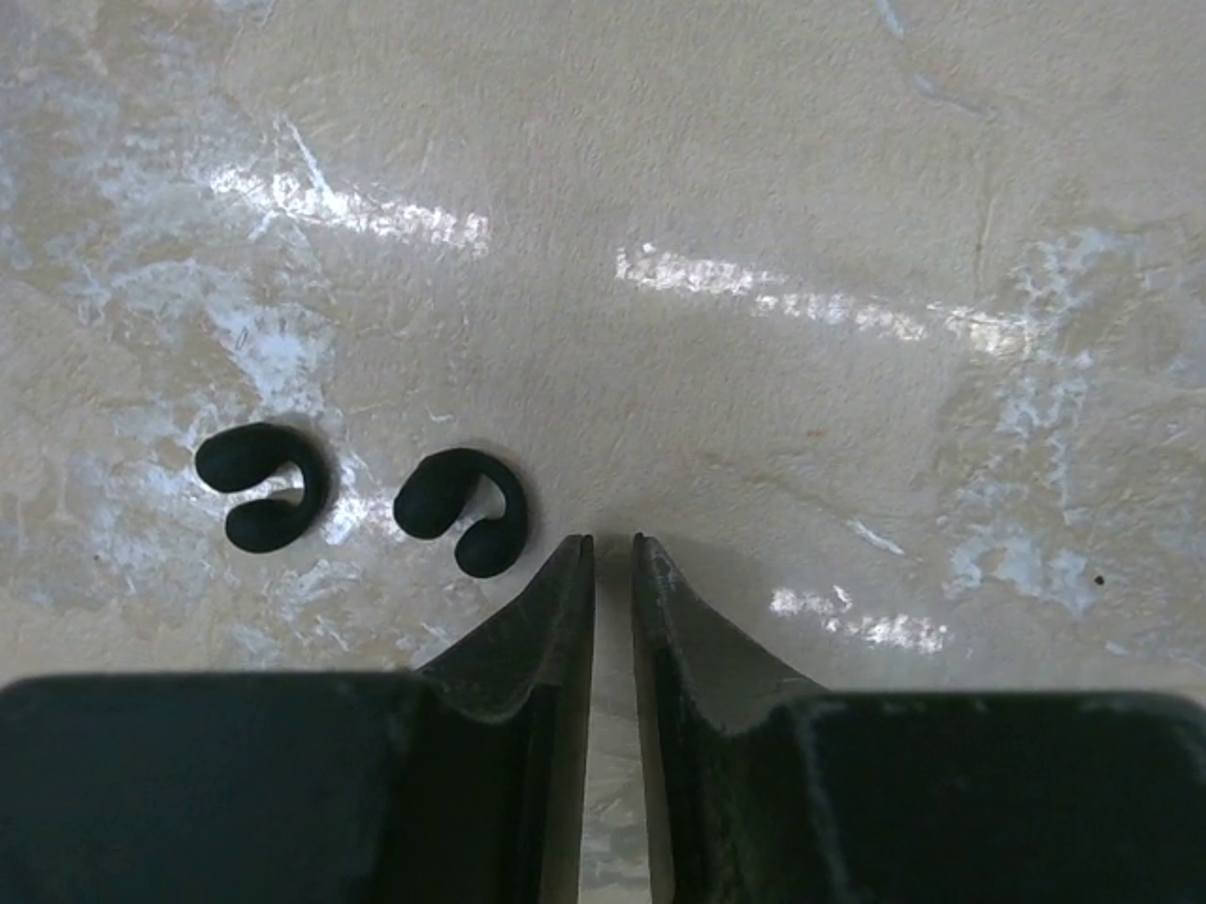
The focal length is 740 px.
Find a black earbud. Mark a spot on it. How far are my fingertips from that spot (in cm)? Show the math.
Where the fingertips would meet: pixel (611, 552), depth ≈ 14.9 cm
Black earbud: pixel (236, 460), depth ≈ 15.0 cm
Forward = object depth - fingertip depth = 15.0 - 14.9 = 0.1 cm
Right of the fingertips ≈ -7.6 cm
Down from the fingertips ≈ -1.9 cm
Straight-line distance = √(forward² + right² + down²) = √(0.1² + (-7.6)² + (-1.9)²) = 7.8 cm
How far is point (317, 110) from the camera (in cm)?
14.6
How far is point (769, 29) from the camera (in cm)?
13.7
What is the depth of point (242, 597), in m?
0.16
